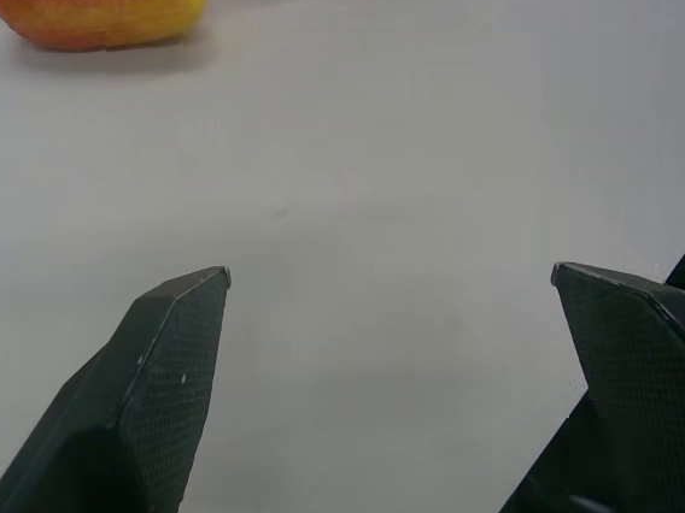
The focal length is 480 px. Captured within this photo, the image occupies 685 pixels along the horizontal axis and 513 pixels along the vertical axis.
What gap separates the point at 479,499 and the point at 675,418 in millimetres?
61

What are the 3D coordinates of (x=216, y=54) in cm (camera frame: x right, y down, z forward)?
(-6.2, -10.0, 23.2)

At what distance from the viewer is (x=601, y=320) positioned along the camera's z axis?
0.277ft

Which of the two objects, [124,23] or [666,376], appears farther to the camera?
[124,23]

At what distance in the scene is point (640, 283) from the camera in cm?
8.0

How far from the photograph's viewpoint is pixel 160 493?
0.07m

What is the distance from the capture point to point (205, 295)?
0.287 feet

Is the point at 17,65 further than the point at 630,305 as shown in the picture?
Yes

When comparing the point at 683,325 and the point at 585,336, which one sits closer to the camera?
the point at 683,325

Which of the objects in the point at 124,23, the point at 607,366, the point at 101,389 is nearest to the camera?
the point at 101,389

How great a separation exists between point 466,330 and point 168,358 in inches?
3.18

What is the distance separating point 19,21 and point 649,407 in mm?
296

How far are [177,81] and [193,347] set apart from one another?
18.5 cm

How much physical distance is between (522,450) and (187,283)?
9.0 centimetres

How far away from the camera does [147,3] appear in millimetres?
220

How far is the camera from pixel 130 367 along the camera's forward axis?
2.40 inches

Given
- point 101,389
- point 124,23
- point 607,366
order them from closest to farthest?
point 101,389 < point 607,366 < point 124,23

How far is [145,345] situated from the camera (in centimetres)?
6.4

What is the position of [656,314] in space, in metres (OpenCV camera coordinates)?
(0.047, 0.009, 0.071)

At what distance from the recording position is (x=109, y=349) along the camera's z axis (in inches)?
2.53

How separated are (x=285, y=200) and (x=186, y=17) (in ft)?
0.40

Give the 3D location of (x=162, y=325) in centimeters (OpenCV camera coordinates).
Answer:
(-2.6, 1.0, 6.7)

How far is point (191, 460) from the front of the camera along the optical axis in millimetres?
77
